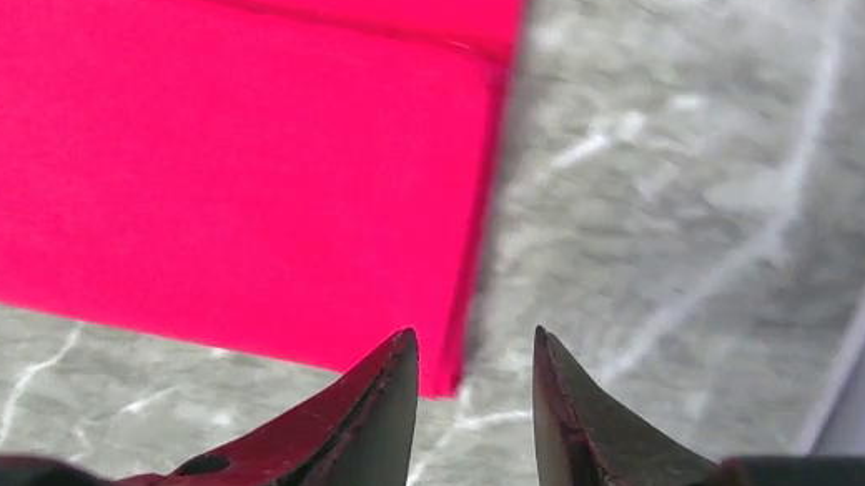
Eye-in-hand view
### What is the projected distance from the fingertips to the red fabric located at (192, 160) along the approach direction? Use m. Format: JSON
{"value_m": 0.057}

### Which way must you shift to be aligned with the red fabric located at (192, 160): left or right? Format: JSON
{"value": "left"}

